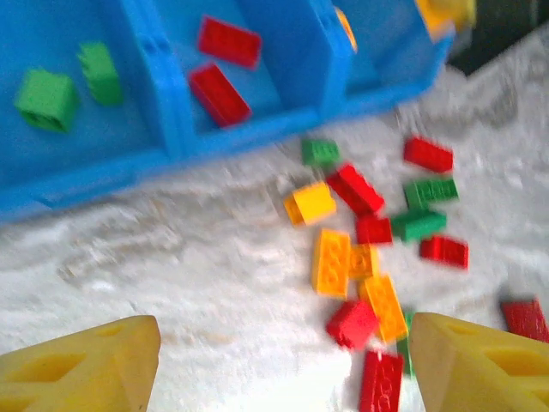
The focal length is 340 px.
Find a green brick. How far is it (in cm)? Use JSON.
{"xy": [416, 223], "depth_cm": 37.5}
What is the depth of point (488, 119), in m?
0.51
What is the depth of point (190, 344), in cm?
30.1
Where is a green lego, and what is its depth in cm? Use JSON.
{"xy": [46, 102], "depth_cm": 27.6}
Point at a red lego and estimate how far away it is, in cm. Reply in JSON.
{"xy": [224, 40], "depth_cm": 36.4}
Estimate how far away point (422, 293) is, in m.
0.39
